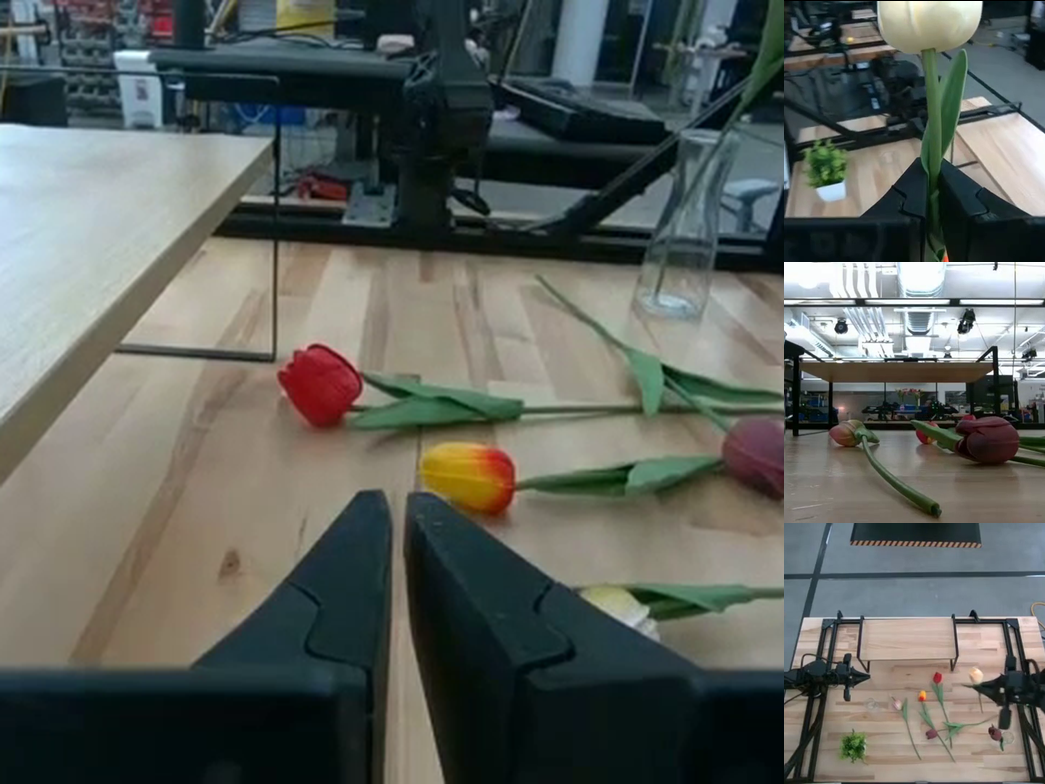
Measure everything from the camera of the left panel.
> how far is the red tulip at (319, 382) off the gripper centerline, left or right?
Left 0.020 meters
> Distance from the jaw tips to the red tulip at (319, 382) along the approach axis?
Around 0.286 meters
